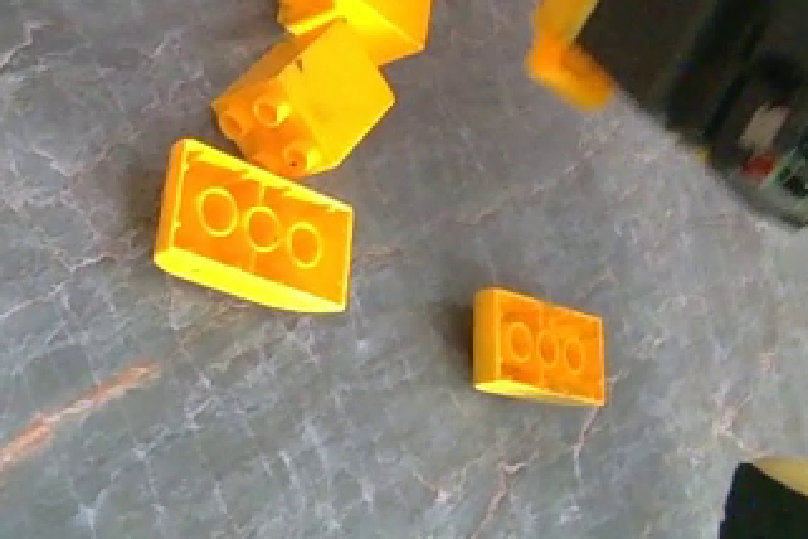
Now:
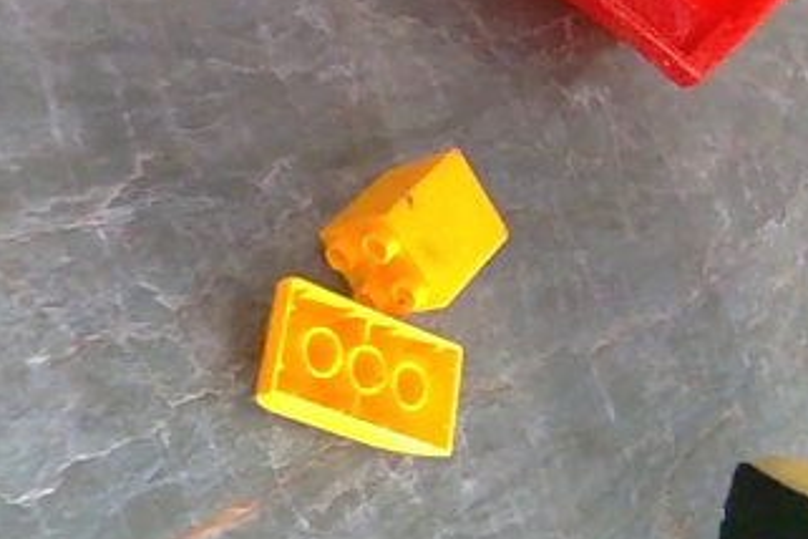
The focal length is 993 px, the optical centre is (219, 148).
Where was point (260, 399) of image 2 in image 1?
[158, 259]
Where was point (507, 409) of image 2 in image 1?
[397, 273]
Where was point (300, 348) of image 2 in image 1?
[196, 208]
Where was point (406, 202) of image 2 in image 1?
[296, 66]
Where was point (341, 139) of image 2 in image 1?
[230, 13]
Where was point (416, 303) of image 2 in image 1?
[308, 165]
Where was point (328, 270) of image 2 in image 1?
[221, 138]
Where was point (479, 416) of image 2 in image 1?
[371, 280]
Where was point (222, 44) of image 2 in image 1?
out of view
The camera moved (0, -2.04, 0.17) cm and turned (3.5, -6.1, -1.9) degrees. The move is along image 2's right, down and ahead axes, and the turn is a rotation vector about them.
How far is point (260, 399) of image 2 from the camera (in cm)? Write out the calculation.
Match in image 1: (158, 259)
Lens distortion: small
Without the rotation = (158, 259) rotated by (-3.5, 6.1, 1.9) degrees = (259, 320)
Disparity in y = 320 − 399 = -79 px
Pixels from centre = 320 − 148 = 172 px
Depth = (focal length × move down − pixels from centre × move ahead) ÷ disparity = (993 × (-2.04) − 172 × 0.17) ÷ (-79) = (-2025.72 − 29.24) ÷ (-79) = -2054.96 ÷ (-79) = 26.0 cm
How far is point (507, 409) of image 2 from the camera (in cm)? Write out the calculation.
Match in image 1: (397, 273)
Lens distortion: small
Without the rotation = (397, 273) rotated by (-3.5, 6.1, 1.9) degrees = (506, 347)
Disparity in y = 347 − 409 = -62 px
Pixels from centre = 347 − 148 = 199 px
Depth = (focal length × move down − pixels from centre × move ahead) ÷ disparity = (993 × (-2.04) − 199 × 0.17) ÷ (-62) = (-2025.72 − 33.83) ÷ (-62) = -2059.55 ÷ (-62) = 33.2 cm
